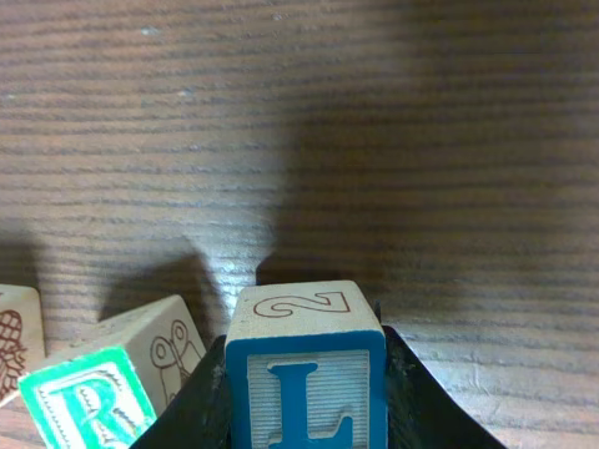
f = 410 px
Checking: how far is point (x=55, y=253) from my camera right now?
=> About 12 cm
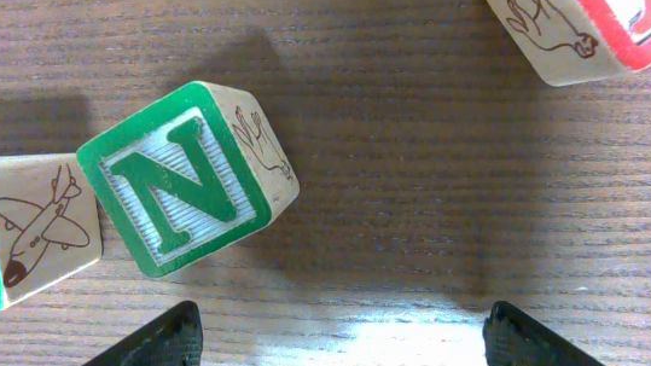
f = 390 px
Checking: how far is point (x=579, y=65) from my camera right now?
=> About 7 cm
